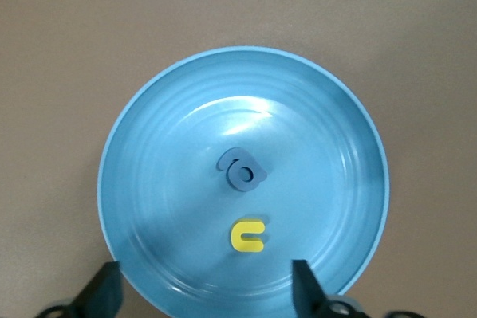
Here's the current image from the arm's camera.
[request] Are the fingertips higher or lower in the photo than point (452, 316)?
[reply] higher
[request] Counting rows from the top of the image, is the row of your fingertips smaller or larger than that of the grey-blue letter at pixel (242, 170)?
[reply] larger
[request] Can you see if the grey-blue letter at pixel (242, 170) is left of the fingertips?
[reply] no
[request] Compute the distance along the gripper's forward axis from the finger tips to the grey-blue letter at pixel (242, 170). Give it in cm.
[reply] 6.4 cm
